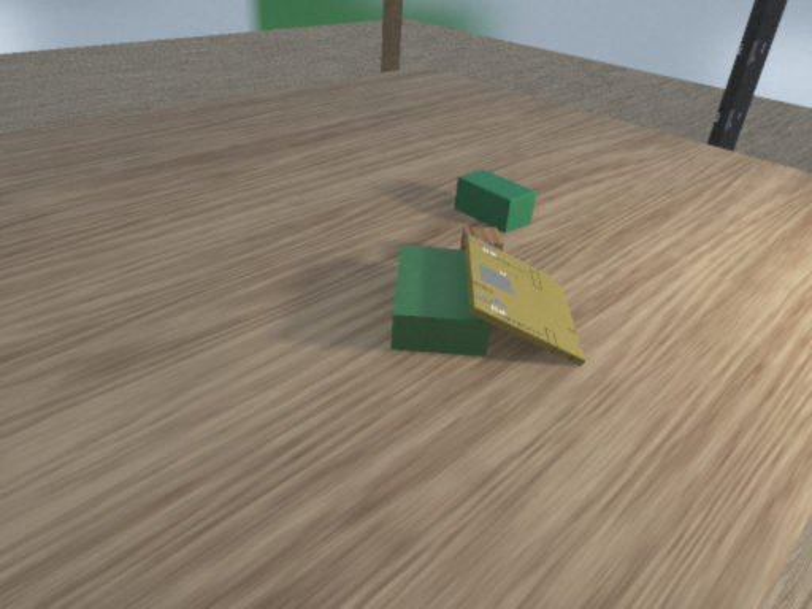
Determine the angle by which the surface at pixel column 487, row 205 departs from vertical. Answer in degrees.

0 deg

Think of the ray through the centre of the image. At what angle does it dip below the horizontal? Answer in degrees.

33 deg

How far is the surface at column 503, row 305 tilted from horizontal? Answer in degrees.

24 deg

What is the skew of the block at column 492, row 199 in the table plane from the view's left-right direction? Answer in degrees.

49 deg

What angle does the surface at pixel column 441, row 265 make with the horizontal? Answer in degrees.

0 deg

